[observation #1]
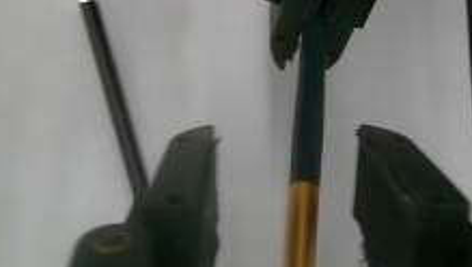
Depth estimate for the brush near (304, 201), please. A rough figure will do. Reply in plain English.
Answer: In camera coordinates, the brush near (304, 201) has a depth of 0.11 m.
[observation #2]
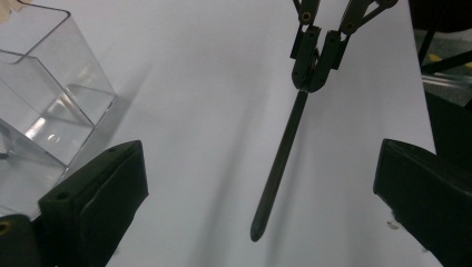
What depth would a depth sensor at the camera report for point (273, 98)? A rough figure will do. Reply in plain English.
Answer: In this image, the depth of point (273, 98) is roughly 0.24 m.
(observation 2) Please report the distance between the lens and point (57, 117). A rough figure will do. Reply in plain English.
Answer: As far as I can tell, point (57, 117) is 0.17 m from the camera.
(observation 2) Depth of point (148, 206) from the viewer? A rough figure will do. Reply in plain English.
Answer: The depth of point (148, 206) is 0.18 m.
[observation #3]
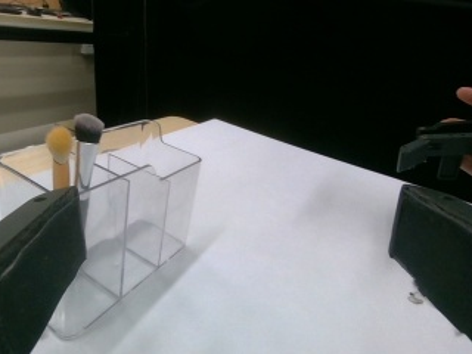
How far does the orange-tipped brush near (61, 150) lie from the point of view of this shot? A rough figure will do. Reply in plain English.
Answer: The estimated depth of the orange-tipped brush near (61, 150) from the camera is 0.11 m.
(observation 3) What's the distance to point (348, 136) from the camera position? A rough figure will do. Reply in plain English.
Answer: Relative to the camera, point (348, 136) sits at a depth of 1.21 m.
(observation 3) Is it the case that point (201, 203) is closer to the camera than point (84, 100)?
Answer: yes
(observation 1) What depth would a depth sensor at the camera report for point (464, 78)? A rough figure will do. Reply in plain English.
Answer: As far as I can tell, point (464, 78) is 0.24 m from the camera.
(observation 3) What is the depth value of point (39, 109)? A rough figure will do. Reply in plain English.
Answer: Point (39, 109) is at a depth of 1.48 m.
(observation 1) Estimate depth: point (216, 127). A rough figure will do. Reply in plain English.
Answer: Point (216, 127) lies at roughly 0.21 m from the camera.
